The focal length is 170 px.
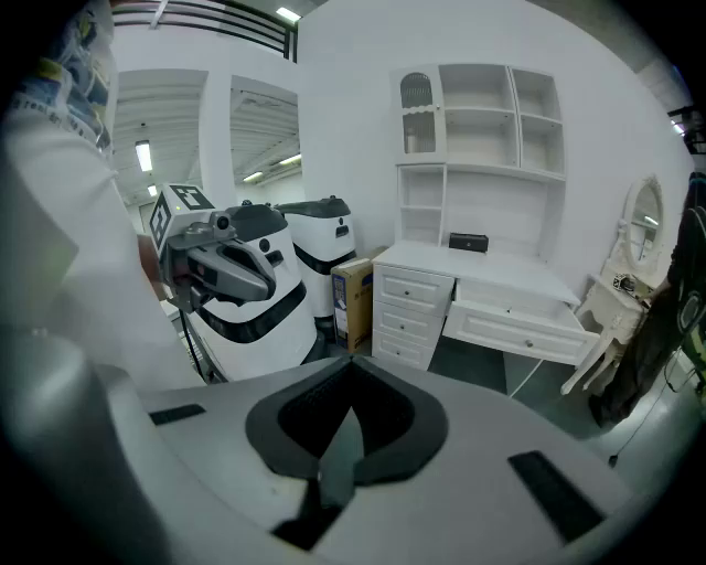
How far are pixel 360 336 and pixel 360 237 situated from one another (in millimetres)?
863

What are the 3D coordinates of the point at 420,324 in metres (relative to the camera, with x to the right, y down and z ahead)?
(0.350, 0.247, 0.833)

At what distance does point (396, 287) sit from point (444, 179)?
26.20 inches

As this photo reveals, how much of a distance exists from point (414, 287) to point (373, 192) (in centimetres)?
91.9

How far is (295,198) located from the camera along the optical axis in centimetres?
426.4

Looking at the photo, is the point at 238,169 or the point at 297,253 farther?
the point at 238,169

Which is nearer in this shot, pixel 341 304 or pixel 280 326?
pixel 280 326

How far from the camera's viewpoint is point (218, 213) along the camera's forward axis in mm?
180

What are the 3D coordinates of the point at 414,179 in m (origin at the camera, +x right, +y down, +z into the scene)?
(0.428, -0.711, 1.062)

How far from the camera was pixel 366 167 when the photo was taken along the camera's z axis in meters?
1.229

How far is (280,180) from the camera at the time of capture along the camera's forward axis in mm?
4350

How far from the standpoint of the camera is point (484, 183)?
0.830 metres

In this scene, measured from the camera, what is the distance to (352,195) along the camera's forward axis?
139.9 cm

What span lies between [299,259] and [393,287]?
654 millimetres

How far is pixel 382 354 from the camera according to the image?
108.6 cm

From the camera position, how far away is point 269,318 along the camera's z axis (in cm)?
64.6

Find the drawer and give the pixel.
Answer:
[519, 326]

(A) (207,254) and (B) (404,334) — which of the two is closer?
(A) (207,254)
